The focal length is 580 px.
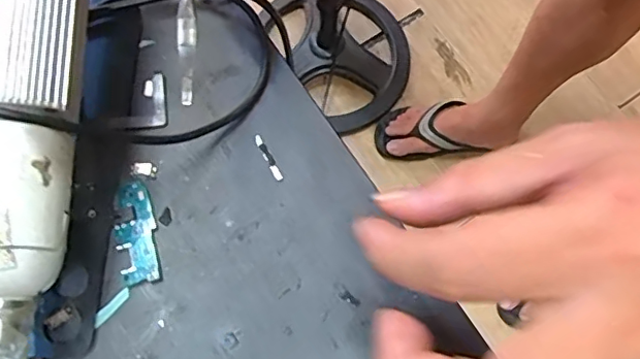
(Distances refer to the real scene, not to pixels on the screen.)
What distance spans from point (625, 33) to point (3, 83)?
80.7 centimetres

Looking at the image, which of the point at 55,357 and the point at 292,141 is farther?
the point at 292,141

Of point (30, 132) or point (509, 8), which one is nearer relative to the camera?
point (30, 132)

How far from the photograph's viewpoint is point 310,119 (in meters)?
0.275

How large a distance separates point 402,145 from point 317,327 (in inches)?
33.24

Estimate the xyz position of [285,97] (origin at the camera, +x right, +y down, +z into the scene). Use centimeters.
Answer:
(-1.7, -3.9, 27.6)

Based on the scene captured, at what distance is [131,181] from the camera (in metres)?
0.254

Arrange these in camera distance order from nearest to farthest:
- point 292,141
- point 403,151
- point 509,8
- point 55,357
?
1. point 55,357
2. point 292,141
3. point 403,151
4. point 509,8

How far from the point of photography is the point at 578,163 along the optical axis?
186 millimetres

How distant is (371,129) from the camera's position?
3.641 feet

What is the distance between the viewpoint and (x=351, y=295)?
24.5 cm

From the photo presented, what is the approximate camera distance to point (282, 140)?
26.7 centimetres

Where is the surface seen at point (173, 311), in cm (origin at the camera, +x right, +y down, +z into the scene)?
(-6.1, 5.5, 24.0)

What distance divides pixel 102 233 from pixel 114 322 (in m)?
0.038

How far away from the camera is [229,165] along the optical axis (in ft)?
0.859

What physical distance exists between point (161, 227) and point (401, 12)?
40.48 inches

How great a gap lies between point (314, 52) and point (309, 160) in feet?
2.796

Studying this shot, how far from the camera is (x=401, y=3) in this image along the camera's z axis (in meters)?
1.184

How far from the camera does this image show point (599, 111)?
1.119 metres

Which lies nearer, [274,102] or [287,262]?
[287,262]

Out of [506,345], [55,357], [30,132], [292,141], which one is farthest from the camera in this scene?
[292,141]

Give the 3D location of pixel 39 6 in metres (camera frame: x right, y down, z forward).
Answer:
(-0.101, -0.062, 0.207)

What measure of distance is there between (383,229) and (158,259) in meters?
0.102
